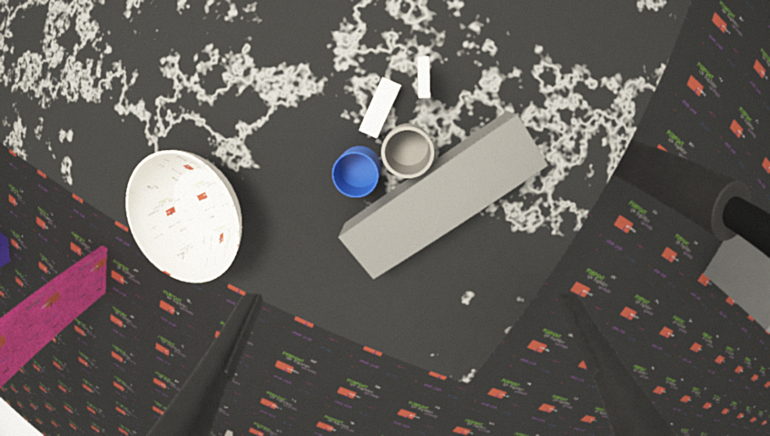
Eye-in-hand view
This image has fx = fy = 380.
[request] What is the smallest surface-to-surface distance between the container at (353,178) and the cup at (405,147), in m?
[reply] 0.010 metres.
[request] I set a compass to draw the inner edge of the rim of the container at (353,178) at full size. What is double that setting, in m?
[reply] 0.045 metres.
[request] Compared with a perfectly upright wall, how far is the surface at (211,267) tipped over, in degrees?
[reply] 24 deg.
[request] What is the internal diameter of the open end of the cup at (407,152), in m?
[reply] 0.045 metres.
